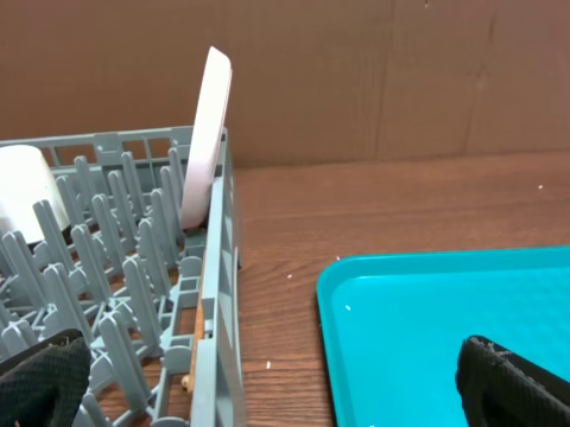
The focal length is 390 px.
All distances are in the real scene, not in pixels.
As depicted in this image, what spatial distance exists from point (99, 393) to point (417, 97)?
0.542 m

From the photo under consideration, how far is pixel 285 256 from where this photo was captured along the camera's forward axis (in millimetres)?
412

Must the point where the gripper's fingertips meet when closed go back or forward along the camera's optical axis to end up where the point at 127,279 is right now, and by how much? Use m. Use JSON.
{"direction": "forward", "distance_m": 0.161}

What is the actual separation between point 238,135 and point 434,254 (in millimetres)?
349

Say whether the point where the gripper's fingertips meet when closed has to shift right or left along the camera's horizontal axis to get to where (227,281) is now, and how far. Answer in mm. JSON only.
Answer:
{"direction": "left", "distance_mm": 37}

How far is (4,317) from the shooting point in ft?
0.872

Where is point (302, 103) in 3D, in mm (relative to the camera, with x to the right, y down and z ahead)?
(25, -163, 576)

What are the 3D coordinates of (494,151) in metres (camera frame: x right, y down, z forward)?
(0.340, -0.101, 0.632)

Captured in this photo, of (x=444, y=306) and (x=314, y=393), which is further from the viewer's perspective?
(x=444, y=306)

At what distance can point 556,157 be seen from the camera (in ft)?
2.011

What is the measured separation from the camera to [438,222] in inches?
18.18

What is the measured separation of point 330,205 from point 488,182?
0.763ft

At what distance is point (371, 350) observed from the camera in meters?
0.299

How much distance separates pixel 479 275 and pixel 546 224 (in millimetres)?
148

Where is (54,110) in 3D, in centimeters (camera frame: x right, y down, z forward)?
(-34.5, -15.3, 56.3)

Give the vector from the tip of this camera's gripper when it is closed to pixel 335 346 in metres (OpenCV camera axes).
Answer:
(0.041, 0.066, 0.196)

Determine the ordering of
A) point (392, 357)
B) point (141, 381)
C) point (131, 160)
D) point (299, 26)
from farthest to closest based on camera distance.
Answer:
point (299, 26) > point (131, 160) > point (392, 357) > point (141, 381)

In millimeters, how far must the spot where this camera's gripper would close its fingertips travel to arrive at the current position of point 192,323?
243

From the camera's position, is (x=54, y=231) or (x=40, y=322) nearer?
(x=40, y=322)

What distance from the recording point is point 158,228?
0.366m

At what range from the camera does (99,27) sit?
50.8 centimetres

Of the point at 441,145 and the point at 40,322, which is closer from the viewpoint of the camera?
the point at 40,322

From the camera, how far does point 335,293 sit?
0.353 m

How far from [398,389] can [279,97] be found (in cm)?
43.0

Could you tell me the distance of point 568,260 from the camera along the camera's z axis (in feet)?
1.232

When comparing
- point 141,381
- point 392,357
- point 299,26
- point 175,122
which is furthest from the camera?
point 175,122

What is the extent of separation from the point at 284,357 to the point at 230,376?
98 mm
